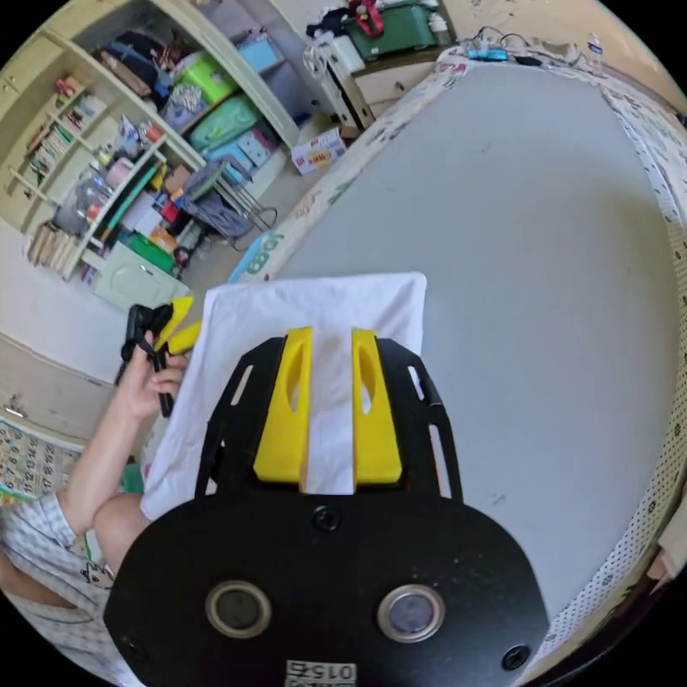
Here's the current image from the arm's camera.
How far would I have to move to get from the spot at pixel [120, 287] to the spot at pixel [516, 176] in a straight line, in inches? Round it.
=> Approx. 118 inches.
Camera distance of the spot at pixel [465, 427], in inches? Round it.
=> Approx. 8 inches.
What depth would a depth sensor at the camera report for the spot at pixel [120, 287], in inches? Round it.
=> Approx. 70 inches.
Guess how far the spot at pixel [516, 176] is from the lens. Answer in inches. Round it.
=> Approx. 12 inches.
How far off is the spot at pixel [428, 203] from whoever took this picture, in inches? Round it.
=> Approx. 14 inches.
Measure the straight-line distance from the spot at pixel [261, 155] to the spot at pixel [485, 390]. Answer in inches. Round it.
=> Approx. 133 inches.
